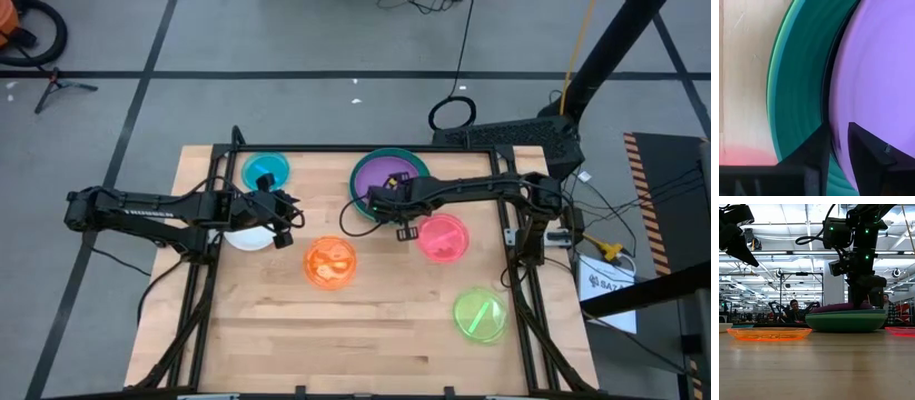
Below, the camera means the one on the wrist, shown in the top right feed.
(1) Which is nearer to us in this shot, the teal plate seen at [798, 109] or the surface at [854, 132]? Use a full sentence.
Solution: The nearer to the camera, of the teal plate seen at [798, 109] and the surface at [854, 132], is the surface at [854, 132].
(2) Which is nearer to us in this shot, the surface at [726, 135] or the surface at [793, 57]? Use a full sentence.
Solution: The nearer to the camera, of the surface at [726, 135] and the surface at [793, 57], is the surface at [793, 57].
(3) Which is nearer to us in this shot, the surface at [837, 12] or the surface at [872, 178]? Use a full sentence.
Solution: The nearer to the camera, of the surface at [837, 12] and the surface at [872, 178], is the surface at [872, 178].
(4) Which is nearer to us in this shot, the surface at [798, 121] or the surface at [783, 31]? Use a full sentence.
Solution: The nearer to the camera, of the surface at [798, 121] and the surface at [783, 31], is the surface at [783, 31].
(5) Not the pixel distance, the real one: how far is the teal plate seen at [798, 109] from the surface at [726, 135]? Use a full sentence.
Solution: A straight line from the teal plate seen at [798, 109] to the surface at [726, 135] would be 80 millimetres long.
